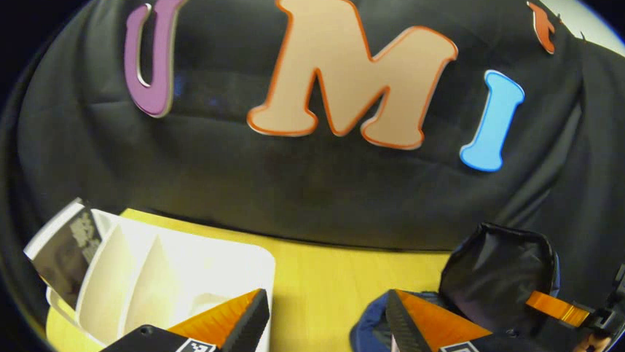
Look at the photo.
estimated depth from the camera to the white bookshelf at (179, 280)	0.342 m.
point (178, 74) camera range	0.335 m.
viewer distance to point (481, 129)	0.432 m.
